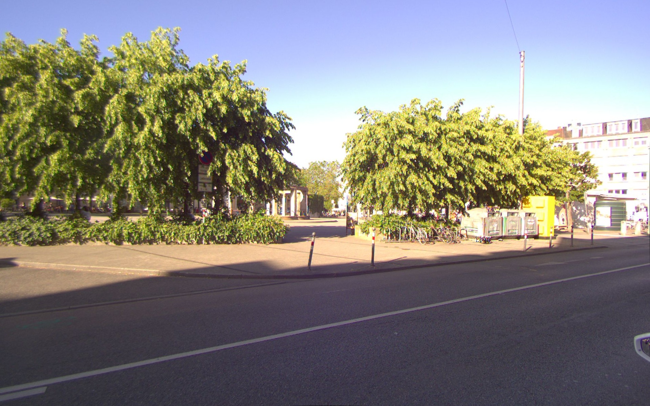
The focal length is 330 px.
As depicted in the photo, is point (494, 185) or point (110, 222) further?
point (494, 185)

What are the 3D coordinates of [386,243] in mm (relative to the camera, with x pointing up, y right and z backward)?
(-1580, 2548, -14420)

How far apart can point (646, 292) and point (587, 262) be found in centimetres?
458

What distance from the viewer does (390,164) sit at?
15.5m

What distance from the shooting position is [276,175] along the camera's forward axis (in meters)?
15.0

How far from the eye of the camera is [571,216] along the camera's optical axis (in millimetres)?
36947

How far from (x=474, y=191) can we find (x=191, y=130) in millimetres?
15958

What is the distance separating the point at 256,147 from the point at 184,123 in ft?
9.93

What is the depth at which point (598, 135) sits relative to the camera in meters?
66.3

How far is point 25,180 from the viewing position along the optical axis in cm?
1177

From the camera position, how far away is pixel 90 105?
1142cm

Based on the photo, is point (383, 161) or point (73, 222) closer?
point (73, 222)

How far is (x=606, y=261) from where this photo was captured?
10.3 metres

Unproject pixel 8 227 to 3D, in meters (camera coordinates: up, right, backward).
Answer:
(-0.74, -11.15, -11.65)

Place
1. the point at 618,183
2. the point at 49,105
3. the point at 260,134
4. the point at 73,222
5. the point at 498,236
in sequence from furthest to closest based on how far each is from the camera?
the point at 618,183
the point at 498,236
the point at 260,134
the point at 73,222
the point at 49,105

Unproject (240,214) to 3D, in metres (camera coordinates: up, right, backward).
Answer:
(-0.38, -3.82, -14.71)

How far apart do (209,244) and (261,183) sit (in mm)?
3311

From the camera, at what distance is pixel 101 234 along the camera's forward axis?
12.4m

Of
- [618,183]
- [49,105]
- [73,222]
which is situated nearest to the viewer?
[49,105]

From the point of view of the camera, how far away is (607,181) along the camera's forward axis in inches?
2578

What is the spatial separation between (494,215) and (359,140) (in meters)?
7.93

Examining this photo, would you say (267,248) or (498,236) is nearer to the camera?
(267,248)

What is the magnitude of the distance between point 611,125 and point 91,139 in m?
85.3
